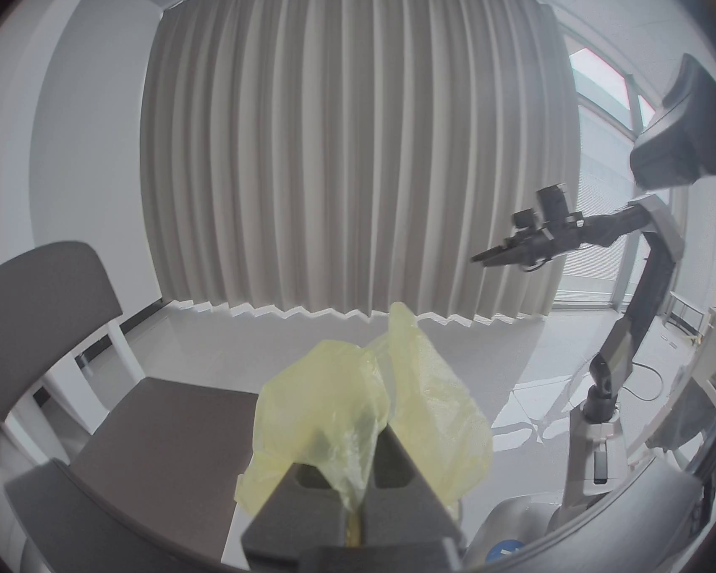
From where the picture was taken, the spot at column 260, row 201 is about 136 cm away.
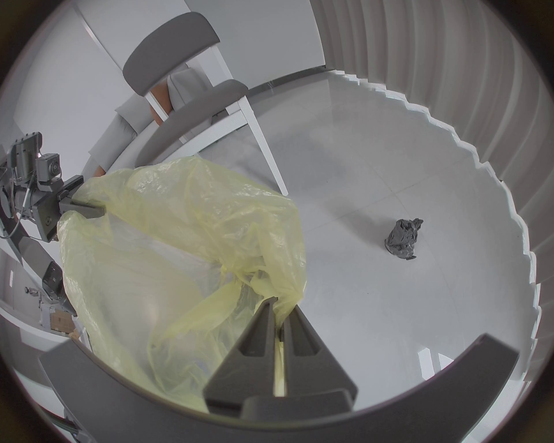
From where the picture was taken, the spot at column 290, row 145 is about 80 cm away.
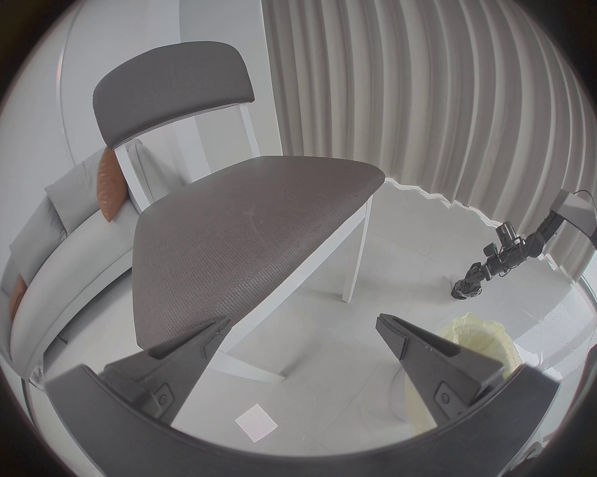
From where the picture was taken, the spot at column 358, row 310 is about 51 cm away.
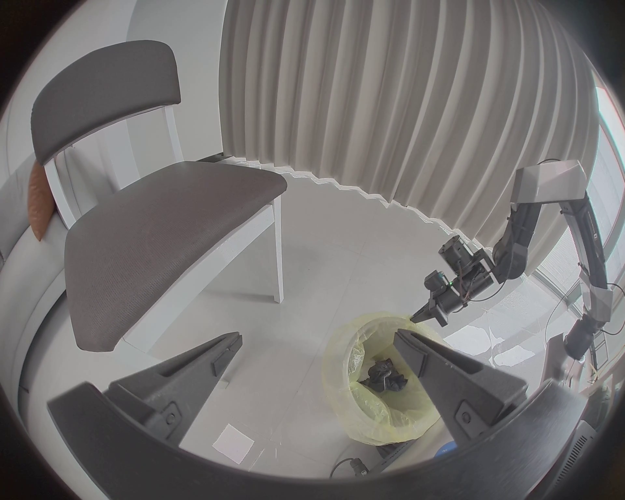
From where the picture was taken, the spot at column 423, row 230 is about 109 cm away.
